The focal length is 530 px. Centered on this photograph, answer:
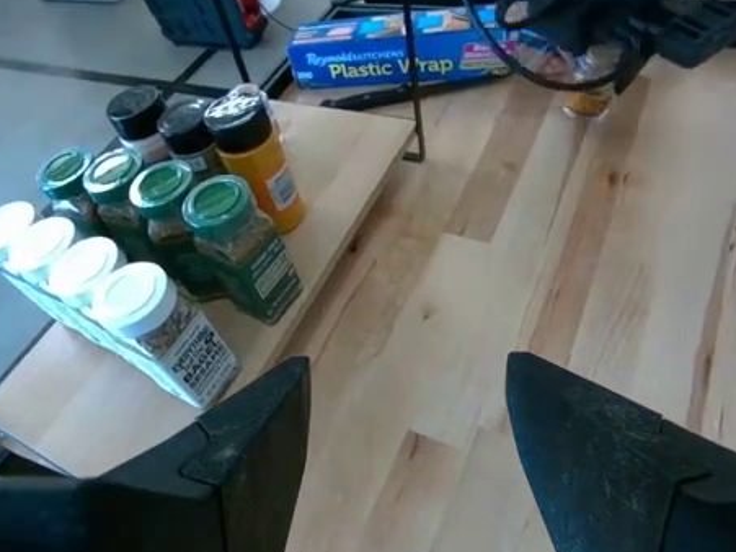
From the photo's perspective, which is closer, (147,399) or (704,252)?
(147,399)

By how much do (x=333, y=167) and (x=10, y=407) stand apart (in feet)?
1.077

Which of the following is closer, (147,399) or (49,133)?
(147,399)

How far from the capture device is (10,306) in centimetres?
167.9

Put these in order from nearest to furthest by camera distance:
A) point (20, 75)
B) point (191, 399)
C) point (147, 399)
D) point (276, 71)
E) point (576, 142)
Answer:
point (191, 399), point (147, 399), point (576, 142), point (276, 71), point (20, 75)

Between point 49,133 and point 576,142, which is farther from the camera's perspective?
point 49,133

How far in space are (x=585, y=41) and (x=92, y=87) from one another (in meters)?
2.650

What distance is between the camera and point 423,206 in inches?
19.73

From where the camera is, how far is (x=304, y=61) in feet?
2.082

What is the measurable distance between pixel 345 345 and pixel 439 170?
0.211 m

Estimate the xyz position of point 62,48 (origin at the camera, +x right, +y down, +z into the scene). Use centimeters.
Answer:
(-166.9, -124.4, 284.3)

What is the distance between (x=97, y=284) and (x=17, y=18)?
12.827ft

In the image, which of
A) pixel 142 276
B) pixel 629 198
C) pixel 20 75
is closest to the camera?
pixel 142 276

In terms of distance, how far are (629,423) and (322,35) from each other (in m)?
0.636

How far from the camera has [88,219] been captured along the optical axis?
371 millimetres

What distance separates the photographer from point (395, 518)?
337 mm

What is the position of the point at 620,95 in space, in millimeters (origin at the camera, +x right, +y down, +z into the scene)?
(259, -184, 547)

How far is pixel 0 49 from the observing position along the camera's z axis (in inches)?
117.75

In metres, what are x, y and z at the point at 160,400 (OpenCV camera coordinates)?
(-0.147, 0.088, 0.368)

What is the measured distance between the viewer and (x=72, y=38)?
289.8 centimetres

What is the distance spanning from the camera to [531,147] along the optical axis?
0.524m

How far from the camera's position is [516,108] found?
564 millimetres

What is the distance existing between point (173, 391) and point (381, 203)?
0.267m
